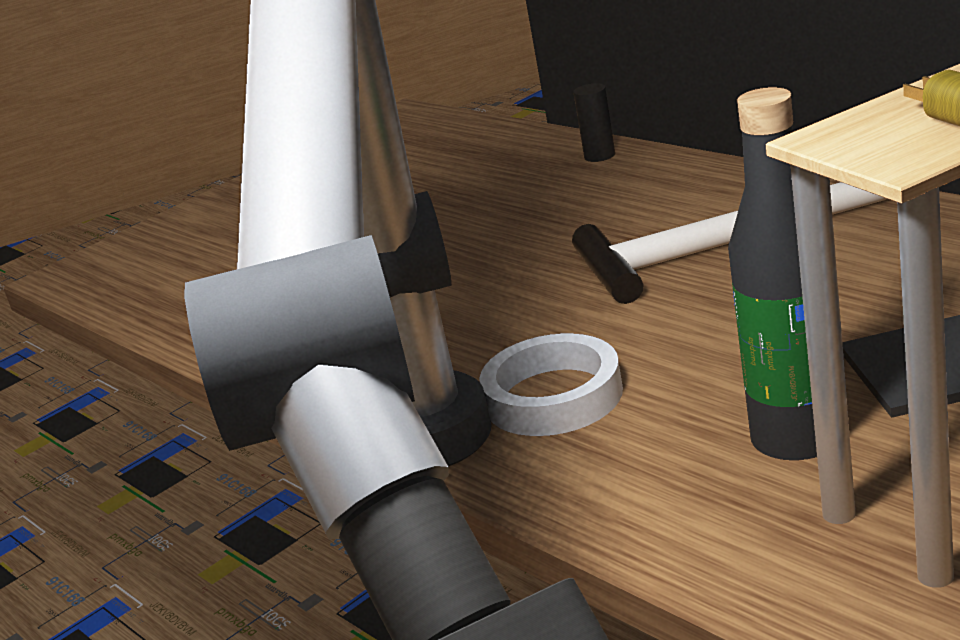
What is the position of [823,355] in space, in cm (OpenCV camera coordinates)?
(18.7, 1.9, 74.8)

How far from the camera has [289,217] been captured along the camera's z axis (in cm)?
52.1

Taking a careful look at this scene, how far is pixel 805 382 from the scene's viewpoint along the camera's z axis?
83.6 cm

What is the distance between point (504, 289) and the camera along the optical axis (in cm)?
115.5

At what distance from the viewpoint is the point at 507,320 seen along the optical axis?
1.105 metres

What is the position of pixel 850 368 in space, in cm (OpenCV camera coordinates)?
(25.5, 3.3, 94.5)

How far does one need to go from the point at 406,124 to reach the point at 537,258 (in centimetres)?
44.2

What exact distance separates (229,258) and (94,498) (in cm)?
138.1

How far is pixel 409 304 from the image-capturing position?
891mm

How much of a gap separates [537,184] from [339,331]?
2.895 feet

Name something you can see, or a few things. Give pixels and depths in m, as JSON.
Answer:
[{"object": "bottle", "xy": [770, 287], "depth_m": 0.809}]

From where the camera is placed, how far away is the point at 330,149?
0.552 m

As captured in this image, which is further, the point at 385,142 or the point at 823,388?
the point at 385,142

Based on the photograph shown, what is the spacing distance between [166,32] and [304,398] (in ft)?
11.498

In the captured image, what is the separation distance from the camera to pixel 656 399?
0.957 metres

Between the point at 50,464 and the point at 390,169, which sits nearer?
the point at 390,169

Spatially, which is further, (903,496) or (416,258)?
(416,258)

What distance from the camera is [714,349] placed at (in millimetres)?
1003
